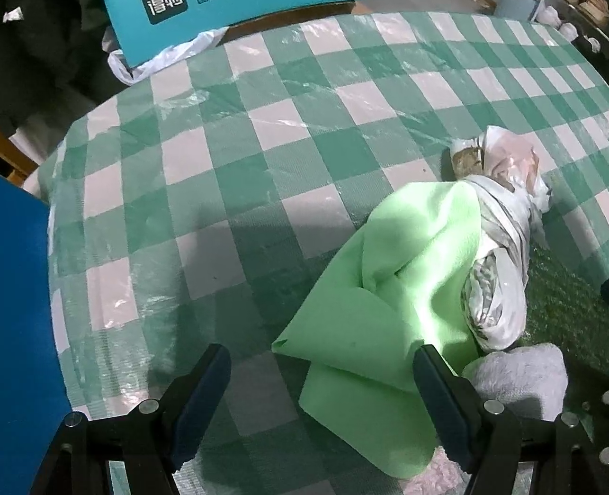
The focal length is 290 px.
Measured in 3D, the distance from the spot at x=469, y=222 to the spot at x=495, y=317 is 4.3 centimetres.
Measured in 3D, the distance from the spot at x=420, y=278 to the spot at x=349, y=223 is 4.7 centimetres.
Measured in 3D, the distance from the spot at x=524, y=65 to the spot at x=153, y=166 is 33.0 centimetres.
Between the spot at x=420, y=278 and the spot at x=153, y=166, the one that lies farther from the camera is the spot at x=153, y=166.
The distance between the lens and the spot at x=469, y=222 is 10.9 centimetres.
The estimated depth of the spot at x=349, y=223 from the camera is 14.4 centimetres.
The spot at x=524, y=65 is at a depth of 18.0 centimetres.
